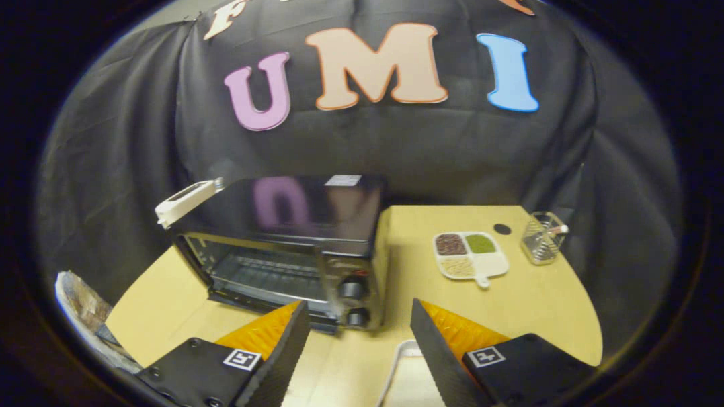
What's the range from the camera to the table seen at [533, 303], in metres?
0.253 metres from the camera.
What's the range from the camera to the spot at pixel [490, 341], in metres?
0.069 metres from the camera.
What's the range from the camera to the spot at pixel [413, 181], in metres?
0.630 metres from the camera.
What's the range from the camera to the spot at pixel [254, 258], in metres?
0.378 metres from the camera.
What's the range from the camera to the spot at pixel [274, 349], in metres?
0.070 metres from the camera.
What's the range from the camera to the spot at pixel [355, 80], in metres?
0.502 metres from the camera.
